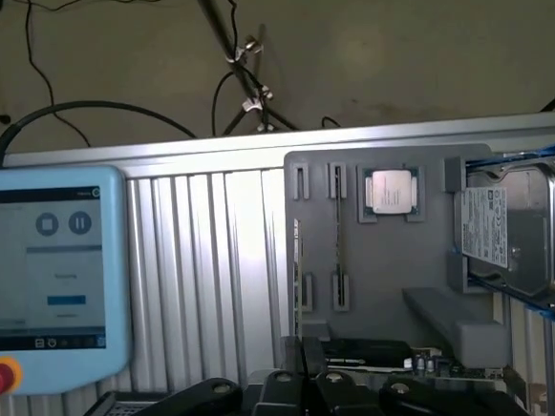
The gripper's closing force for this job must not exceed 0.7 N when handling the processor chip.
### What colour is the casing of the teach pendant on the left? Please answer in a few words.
Light blue

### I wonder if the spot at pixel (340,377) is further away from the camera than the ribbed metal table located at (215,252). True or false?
False.

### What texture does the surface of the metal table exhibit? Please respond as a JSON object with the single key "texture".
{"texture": "parallel ridges and grooves"}

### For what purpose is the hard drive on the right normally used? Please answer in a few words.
Storing digital data

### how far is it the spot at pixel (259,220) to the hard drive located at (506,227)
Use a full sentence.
A straight line from the spot at pixel (259,220) to the hard drive located at (506,227) would be 222mm long.

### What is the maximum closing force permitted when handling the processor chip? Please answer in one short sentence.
The maximum permitted closing force is 0.7 N.

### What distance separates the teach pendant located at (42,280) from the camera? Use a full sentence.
From the lens, the teach pendant located at (42,280) is about 376mm away.

